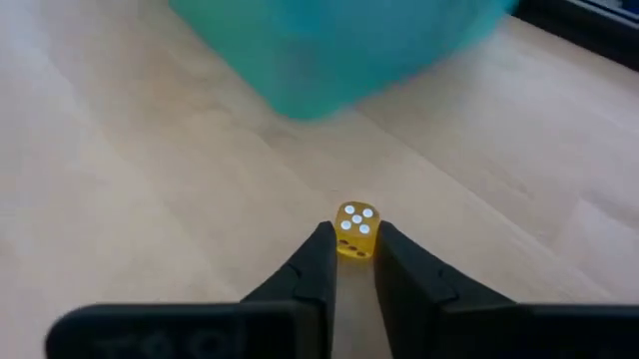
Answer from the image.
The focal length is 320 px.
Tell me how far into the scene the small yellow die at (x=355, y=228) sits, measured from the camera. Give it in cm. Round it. 10 centimeters
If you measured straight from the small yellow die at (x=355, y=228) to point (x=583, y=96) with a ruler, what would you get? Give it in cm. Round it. 17 centimeters
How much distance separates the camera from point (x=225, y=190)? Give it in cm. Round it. 12 centimeters
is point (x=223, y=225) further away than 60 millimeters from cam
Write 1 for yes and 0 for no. 1
